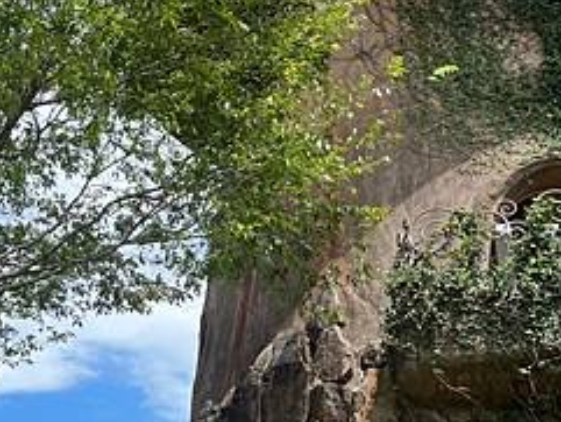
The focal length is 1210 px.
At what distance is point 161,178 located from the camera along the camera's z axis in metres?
9.33

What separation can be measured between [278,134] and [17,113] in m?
2.04

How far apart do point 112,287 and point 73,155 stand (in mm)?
1322

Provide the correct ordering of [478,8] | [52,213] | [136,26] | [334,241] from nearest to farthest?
[136,26] < [52,213] < [334,241] < [478,8]

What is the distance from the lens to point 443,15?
1393 cm

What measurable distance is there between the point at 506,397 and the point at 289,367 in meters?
2.09

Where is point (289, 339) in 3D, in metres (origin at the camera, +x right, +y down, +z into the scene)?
(0.09, 1.26, 11.79)

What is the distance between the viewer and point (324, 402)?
1124 cm

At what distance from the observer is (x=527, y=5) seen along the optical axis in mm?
14189

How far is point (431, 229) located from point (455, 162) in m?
0.92

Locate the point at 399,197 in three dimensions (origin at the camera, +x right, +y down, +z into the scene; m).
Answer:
(1.22, -0.14, 12.66)

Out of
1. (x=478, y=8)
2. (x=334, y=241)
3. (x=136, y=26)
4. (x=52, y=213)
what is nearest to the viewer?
(x=136, y=26)

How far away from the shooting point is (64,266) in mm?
9524

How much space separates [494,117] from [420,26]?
1.40 metres

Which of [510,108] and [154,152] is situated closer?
[154,152]

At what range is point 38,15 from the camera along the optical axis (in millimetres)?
7692

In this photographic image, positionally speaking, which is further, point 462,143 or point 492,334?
point 462,143

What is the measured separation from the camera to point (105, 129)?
344 inches

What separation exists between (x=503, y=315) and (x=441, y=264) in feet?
2.92

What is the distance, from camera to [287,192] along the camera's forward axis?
9411 millimetres

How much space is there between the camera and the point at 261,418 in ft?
38.0

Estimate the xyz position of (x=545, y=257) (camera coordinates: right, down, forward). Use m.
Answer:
(2.28, 0.41, 10.56)
